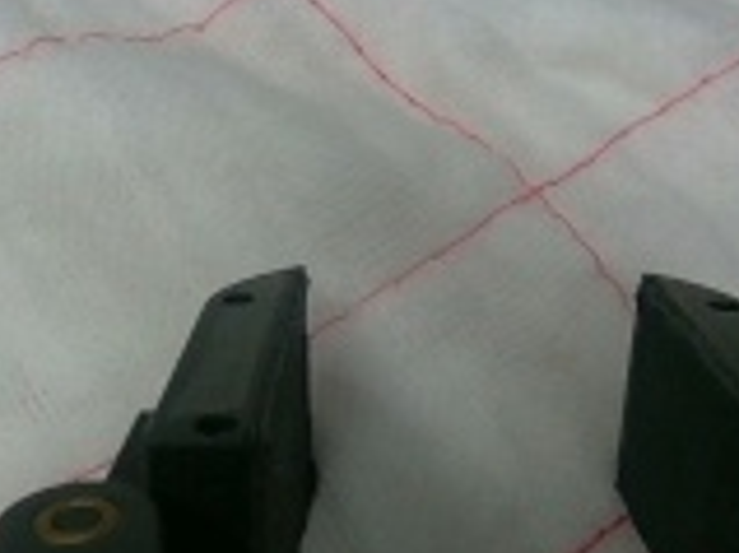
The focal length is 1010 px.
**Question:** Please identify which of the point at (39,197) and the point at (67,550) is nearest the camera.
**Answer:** The point at (67,550).

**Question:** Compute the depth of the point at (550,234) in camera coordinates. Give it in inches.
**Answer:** About 4.4 inches.

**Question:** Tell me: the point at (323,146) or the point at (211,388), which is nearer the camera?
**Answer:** The point at (211,388).

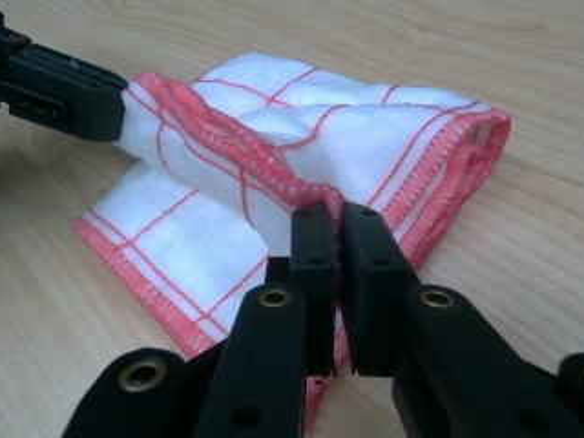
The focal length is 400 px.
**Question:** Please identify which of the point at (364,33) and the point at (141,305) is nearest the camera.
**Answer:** The point at (141,305).

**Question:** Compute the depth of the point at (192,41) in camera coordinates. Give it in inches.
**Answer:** About 10.8 inches.

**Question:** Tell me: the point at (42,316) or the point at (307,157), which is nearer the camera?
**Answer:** The point at (307,157).

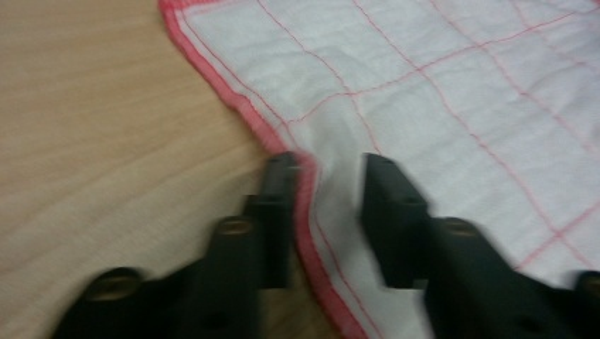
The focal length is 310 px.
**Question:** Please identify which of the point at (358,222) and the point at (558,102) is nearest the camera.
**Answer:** The point at (358,222).

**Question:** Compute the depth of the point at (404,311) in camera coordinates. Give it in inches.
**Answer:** About 3.4 inches.

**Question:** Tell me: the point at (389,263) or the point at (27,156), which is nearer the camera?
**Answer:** The point at (389,263).

